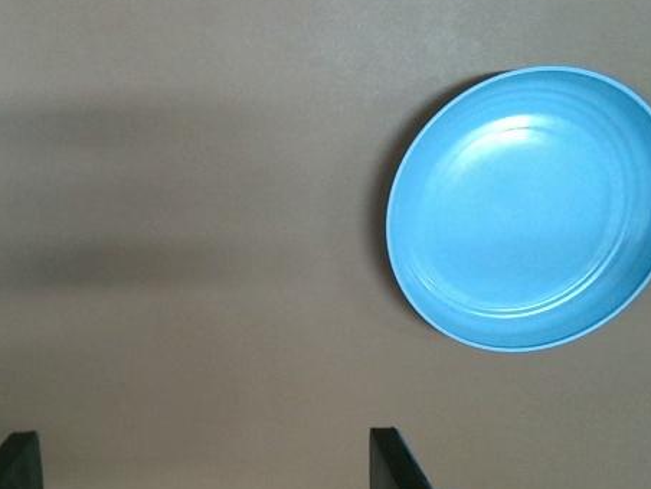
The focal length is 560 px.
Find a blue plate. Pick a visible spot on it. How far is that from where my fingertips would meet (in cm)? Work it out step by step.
Where the fingertips would meet: at (206, 437), depth ~ 16.4 cm
Blue plate: at (533, 204), depth ~ 39.2 cm
Ahead = object depth - fingertip depth = 39.2 - 16.4 = 22.8 cm
Right of the fingertips ~ 21.6 cm
Down from the fingertips ~ -8.1 cm
Distance = sqrt(ahead**2 + right**2 + down**2) = sqrt(22.8**2 + 21.6**2 + (-8.1)**2) = 32.4 cm
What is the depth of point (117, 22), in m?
0.365
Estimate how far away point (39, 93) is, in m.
0.377
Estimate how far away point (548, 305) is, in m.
0.404
